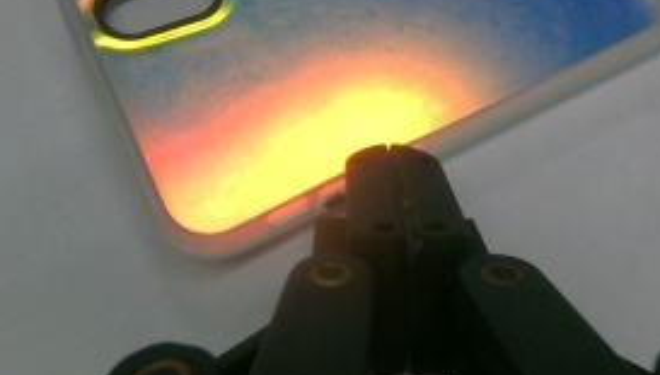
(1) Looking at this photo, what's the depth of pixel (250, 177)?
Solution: about 9.8 centimetres
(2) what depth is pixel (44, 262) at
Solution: about 10.6 centimetres
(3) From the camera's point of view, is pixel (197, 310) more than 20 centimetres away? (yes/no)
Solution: no
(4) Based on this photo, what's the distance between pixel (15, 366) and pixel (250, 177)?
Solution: about 5.7 centimetres
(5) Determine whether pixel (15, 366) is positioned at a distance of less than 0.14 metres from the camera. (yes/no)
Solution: yes
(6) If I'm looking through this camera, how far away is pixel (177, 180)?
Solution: about 9.8 centimetres
